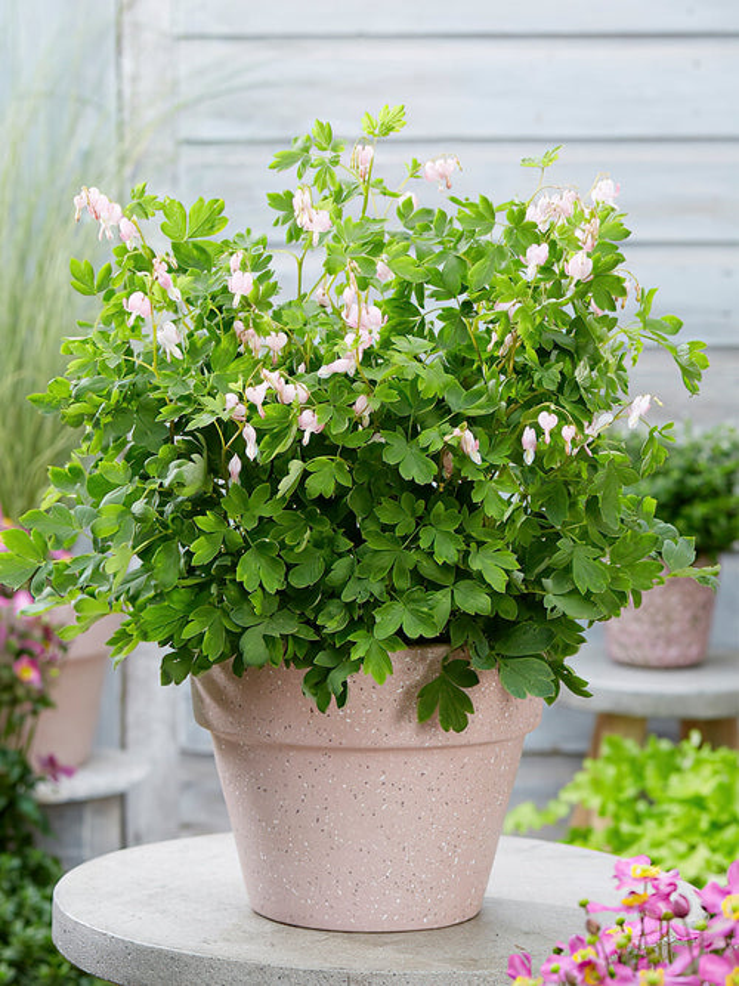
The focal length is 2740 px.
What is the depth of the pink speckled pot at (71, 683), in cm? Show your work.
Edge pixels: (107, 615), (69, 768)
Actual size ≈ 20.7 cm
Size in pixels = √((107 - 69)² + (768 - 615)²) = 158 px
Distance from the camera = focal length × actual size / size in pixels = 2740 × 20.7 / 158 = 359.0 cm
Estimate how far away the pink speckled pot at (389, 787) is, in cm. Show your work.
Edge pixels: (193, 705), (542, 705)
Actual size ≈ 24.9 cm
Size in pixels = 542 - 193 = 349 px
Distance from the camera = focal length × actual size / size in pixels = 2740 × 24.9 / 349 = 195.5 cm
